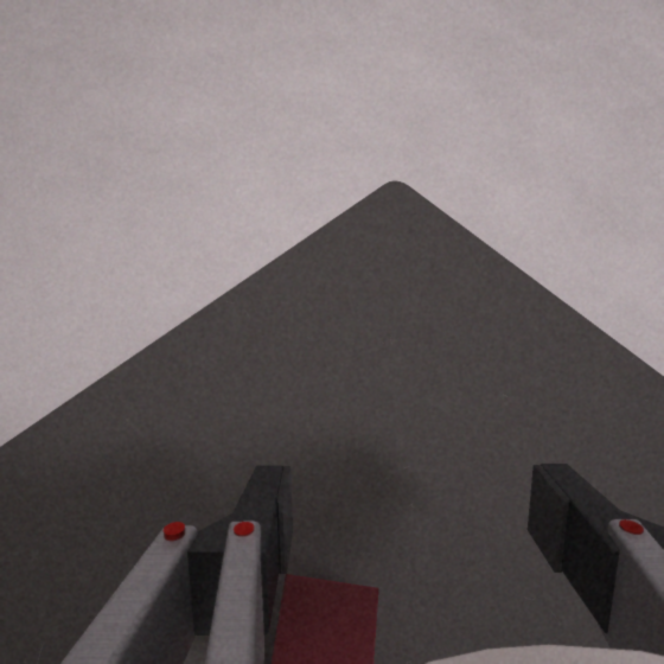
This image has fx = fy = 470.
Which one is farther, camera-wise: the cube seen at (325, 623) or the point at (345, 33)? That's the point at (345, 33).
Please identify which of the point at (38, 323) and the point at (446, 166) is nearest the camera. The nearer one is the point at (38, 323).
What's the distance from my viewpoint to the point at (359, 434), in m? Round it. Maybe 0.18 metres.
